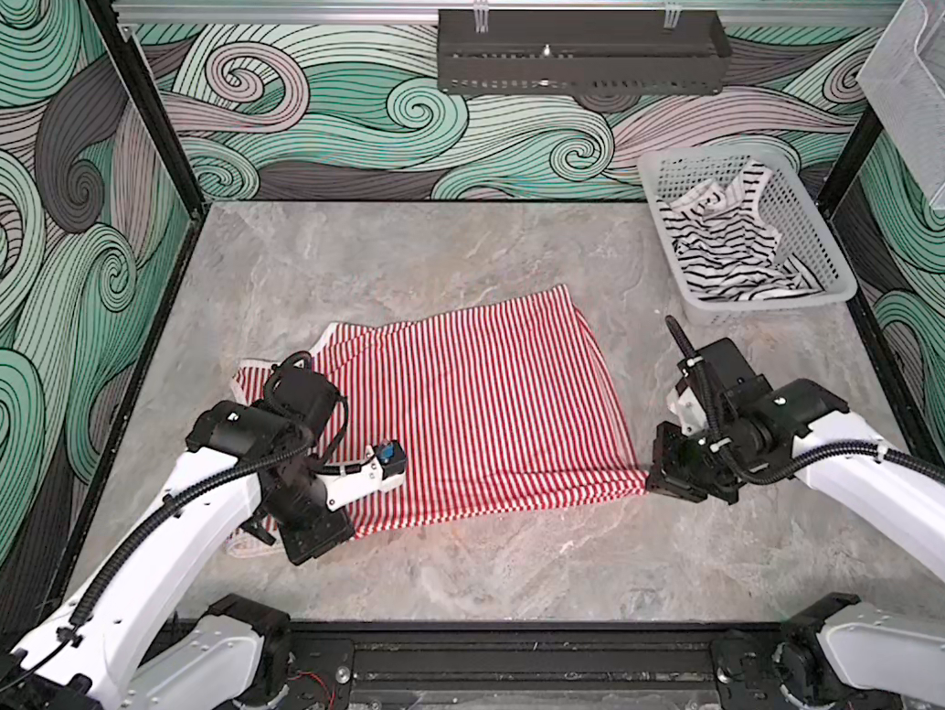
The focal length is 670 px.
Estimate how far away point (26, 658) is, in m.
0.404
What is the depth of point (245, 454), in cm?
54.1
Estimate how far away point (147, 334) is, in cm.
110.8
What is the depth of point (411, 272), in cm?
113.5
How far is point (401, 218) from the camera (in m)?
1.215
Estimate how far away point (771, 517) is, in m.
0.871
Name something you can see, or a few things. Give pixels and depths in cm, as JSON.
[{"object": "black white striped tank top", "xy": [727, 248], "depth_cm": 113.3}]
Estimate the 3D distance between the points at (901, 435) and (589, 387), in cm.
44.6
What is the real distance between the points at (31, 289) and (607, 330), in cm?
80.0
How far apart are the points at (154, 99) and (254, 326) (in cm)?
40.2
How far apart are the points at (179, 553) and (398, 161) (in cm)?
83.4
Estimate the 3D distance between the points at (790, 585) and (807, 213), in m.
0.569
